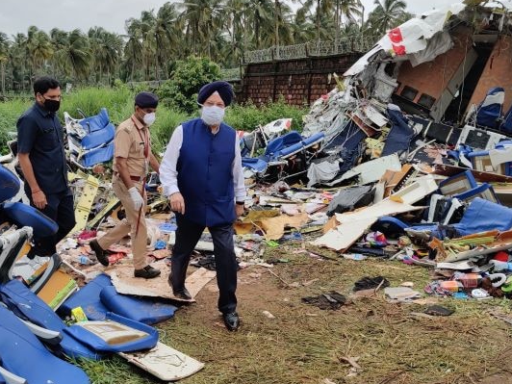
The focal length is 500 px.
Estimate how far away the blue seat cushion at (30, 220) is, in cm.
310.5
